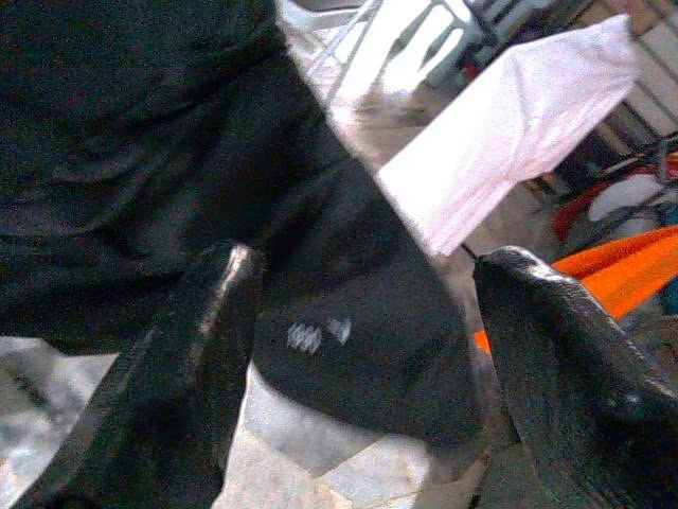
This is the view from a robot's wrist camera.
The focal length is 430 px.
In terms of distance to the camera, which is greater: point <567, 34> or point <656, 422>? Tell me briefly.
Point <567, 34>, by depth.
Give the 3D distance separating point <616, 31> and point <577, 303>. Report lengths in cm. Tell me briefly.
Somewhere around 76.7 cm.
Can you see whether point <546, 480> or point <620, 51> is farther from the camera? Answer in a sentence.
Point <620, 51> sits farther back.
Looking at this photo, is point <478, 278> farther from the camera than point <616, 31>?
no
